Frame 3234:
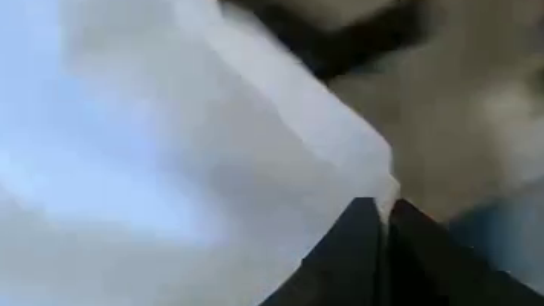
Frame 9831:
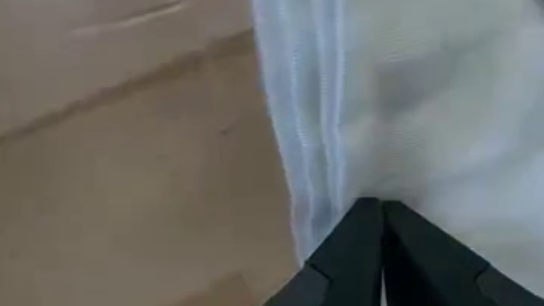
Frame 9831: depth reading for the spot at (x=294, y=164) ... 0.107 meters
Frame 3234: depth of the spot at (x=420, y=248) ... 0.076 meters
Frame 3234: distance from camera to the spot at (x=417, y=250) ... 0.076 meters
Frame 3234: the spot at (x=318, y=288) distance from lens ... 0.065 meters
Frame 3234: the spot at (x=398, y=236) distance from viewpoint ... 0.084 meters
